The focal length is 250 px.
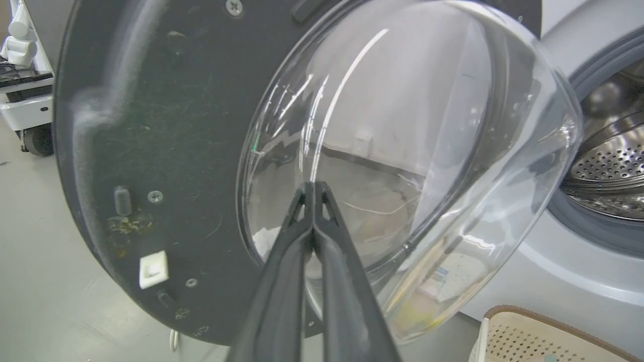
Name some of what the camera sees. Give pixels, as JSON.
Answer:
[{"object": "washing machine door", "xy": [151, 126]}]

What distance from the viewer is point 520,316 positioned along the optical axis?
43.2cm

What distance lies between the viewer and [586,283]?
1.255ft

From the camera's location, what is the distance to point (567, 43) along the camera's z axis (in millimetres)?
297

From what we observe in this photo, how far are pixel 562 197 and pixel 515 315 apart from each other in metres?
0.240

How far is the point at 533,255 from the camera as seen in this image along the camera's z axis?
0.417 metres

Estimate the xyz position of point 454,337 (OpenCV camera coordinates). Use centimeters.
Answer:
(31.3, 37.4, 54.6)

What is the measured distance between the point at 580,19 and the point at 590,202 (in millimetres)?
268

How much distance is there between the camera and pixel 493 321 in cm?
46.8

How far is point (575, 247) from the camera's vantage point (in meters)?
0.383

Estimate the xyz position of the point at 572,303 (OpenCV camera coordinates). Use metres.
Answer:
(0.454, 0.230, 0.406)

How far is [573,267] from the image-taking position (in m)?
0.392

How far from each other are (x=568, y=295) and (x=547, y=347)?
113 mm

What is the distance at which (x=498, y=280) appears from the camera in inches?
18.64
